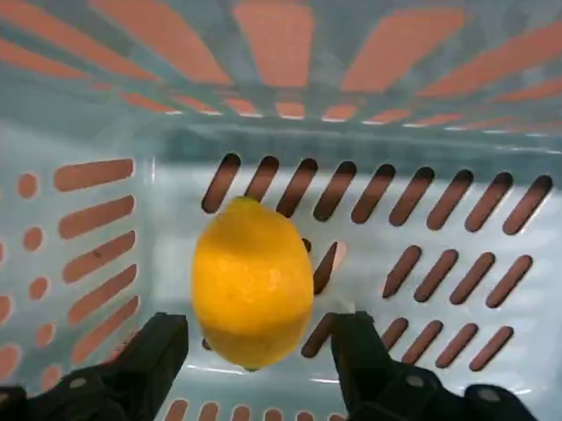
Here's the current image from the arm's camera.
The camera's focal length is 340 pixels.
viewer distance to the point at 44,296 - 13 centimeters.
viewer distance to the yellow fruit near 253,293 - 15 centimeters.
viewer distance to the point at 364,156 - 19 centimeters.
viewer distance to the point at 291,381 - 22 centimeters.
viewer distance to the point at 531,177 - 19 centimeters.
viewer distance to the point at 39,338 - 13 centimeters.
